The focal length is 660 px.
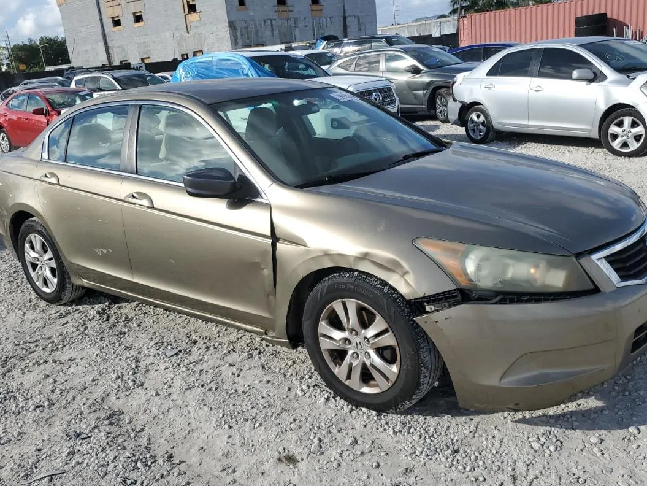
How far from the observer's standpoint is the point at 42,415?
142 inches

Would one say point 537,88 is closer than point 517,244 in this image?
No

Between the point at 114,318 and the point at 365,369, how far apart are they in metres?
2.37

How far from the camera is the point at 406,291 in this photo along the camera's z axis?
9.64 feet

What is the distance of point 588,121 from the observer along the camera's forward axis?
29.4 feet

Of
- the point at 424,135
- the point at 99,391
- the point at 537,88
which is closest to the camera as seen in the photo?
the point at 99,391

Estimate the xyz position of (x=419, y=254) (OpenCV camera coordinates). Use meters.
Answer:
(0.43, 0.05, 2.95)

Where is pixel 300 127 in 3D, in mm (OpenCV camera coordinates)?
(-140, -693, 3997)

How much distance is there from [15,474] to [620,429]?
9.24 ft

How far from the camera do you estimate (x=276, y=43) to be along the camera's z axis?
162 feet

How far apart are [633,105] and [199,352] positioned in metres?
6.76

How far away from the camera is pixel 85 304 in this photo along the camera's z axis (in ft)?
17.1

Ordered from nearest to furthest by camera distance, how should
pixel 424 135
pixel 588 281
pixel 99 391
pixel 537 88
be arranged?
pixel 588 281, pixel 99 391, pixel 424 135, pixel 537 88

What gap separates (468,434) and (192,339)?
2.04 metres

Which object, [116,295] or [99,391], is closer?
[99,391]

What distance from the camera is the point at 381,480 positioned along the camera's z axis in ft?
9.29

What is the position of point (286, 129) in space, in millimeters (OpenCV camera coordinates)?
(-217, -667, 3932)

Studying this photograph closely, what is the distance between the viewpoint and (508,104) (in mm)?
10025

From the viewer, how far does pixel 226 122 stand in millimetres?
3823

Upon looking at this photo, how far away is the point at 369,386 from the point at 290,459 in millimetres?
530

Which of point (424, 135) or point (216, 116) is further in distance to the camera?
point (424, 135)

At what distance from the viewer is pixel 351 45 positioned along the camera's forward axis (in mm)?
20061

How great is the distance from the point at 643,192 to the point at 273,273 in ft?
16.4
